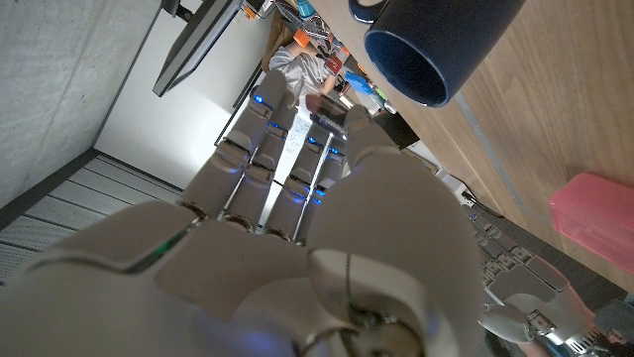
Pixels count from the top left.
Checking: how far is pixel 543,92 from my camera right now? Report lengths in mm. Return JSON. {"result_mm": 238}
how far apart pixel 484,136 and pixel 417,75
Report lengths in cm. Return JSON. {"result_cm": 29.1}
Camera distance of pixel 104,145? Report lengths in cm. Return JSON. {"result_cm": 195.5}
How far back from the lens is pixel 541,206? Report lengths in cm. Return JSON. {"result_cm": 47.2}
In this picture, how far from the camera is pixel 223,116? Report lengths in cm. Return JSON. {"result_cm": 217.9}
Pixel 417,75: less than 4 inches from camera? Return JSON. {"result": false}
